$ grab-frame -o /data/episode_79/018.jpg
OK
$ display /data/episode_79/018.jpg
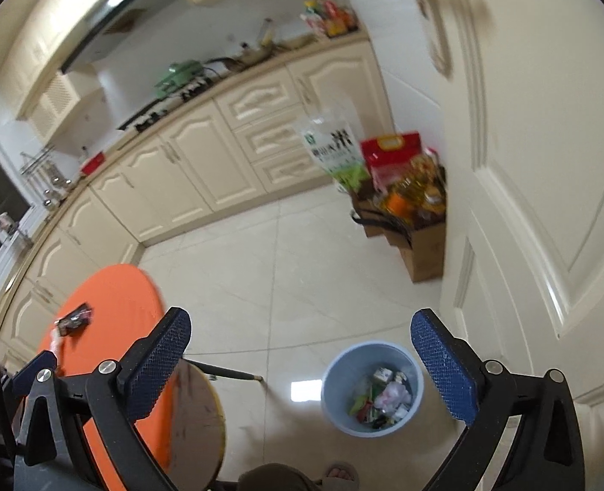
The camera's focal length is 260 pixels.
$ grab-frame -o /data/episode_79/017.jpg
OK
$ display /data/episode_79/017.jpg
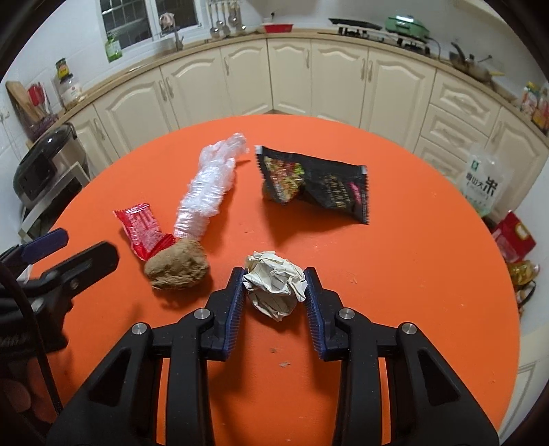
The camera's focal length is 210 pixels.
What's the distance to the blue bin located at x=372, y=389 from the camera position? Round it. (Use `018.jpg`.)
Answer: Approximately 72 centimetres.
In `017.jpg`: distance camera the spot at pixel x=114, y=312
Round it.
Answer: Maybe 12 centimetres.
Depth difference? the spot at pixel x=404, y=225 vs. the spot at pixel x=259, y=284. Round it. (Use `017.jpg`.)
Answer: 4 centimetres behind.
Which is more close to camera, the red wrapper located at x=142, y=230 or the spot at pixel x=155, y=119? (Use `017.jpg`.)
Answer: Going with the red wrapper located at x=142, y=230.
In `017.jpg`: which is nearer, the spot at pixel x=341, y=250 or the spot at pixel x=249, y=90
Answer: That would be the spot at pixel x=341, y=250.
